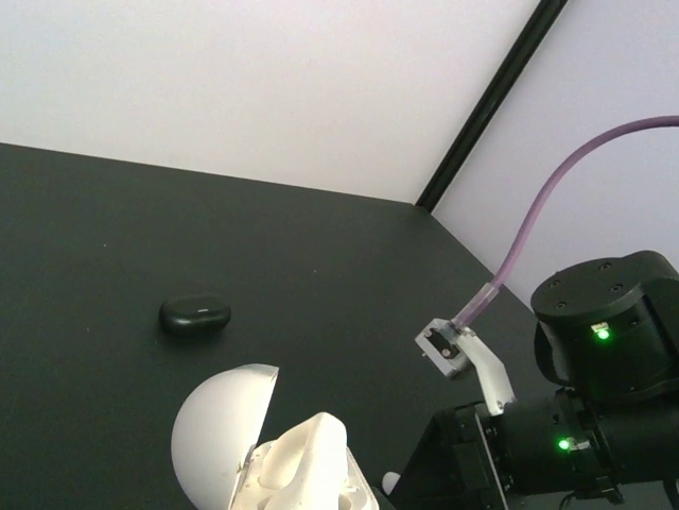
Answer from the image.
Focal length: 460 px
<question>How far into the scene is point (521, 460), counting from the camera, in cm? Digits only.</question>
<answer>27.1</answer>
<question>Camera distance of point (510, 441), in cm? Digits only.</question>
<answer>27.7</answer>
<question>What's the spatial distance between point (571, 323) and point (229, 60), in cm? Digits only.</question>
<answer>53.5</answer>
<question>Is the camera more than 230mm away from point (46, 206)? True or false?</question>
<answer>True</answer>
